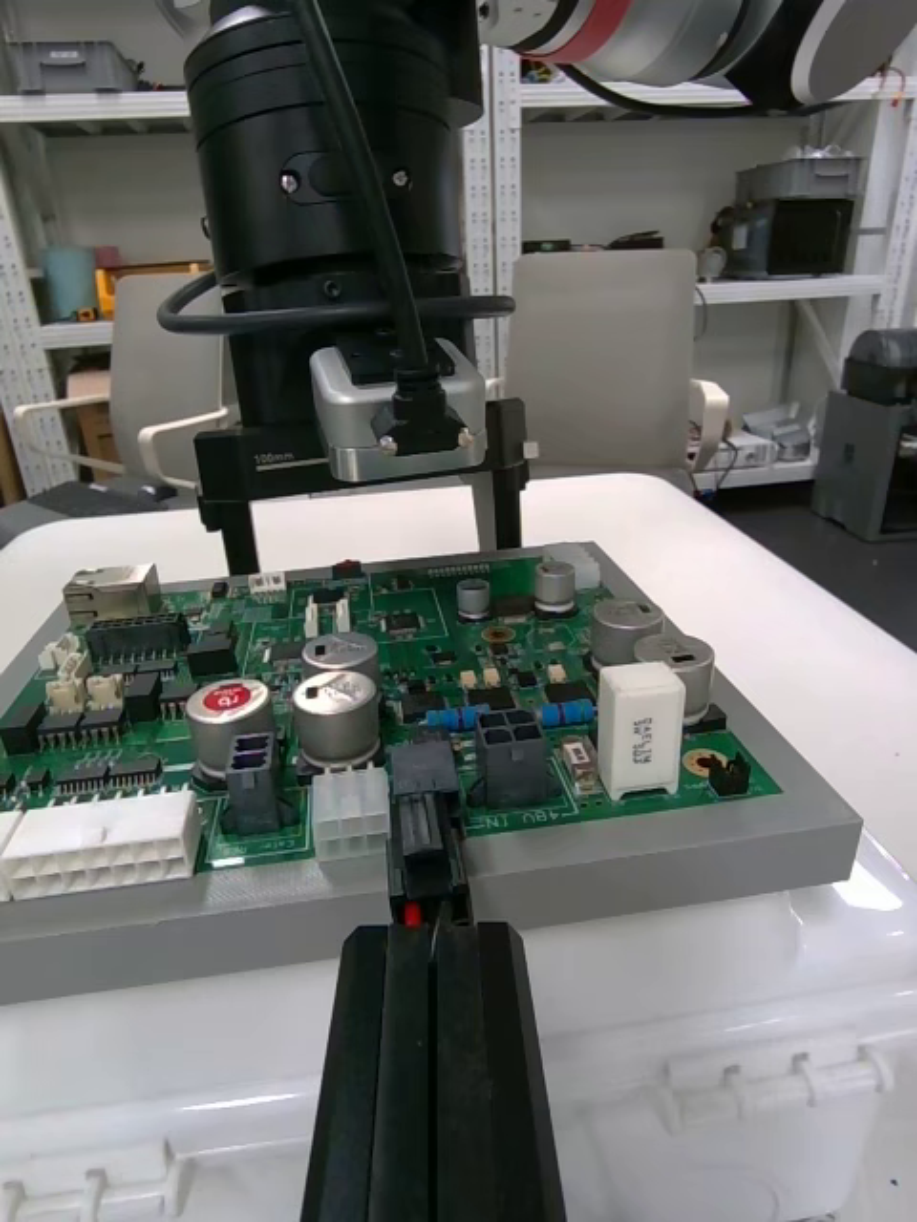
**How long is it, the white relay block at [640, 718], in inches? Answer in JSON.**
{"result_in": 1.0}

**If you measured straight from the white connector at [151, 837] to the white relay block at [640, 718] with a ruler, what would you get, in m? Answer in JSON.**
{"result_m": 0.092}

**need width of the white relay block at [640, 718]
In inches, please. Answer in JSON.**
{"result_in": 0.6}

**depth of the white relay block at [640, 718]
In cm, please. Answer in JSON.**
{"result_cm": 14.2}

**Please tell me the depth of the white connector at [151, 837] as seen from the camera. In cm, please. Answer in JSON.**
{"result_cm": 13.2}

